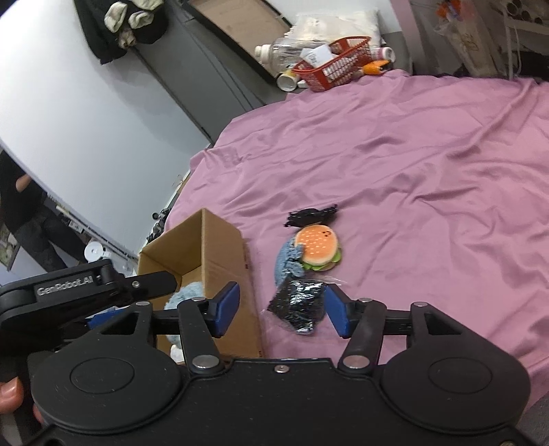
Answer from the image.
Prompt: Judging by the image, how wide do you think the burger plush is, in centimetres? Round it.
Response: 4

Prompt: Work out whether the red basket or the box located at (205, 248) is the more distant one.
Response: red basket

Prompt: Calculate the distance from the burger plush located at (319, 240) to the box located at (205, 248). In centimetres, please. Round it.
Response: 13

